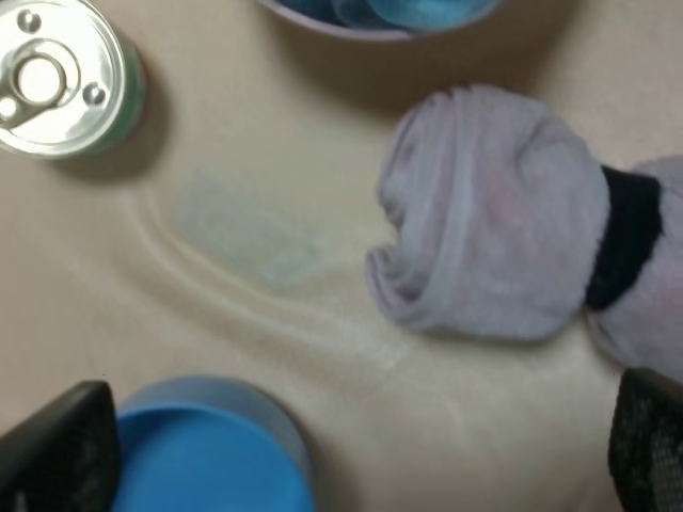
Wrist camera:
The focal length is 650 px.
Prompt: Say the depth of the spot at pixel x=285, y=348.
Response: Roughly 30.6 cm.

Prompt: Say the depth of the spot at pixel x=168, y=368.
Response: Roughly 30.5 cm.

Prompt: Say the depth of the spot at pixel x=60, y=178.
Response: Roughly 29.0 cm.

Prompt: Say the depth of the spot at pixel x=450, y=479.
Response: Roughly 31.8 cm.

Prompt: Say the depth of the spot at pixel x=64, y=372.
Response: Roughly 30.4 cm.

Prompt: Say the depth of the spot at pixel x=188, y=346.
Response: Roughly 30.4 cm.

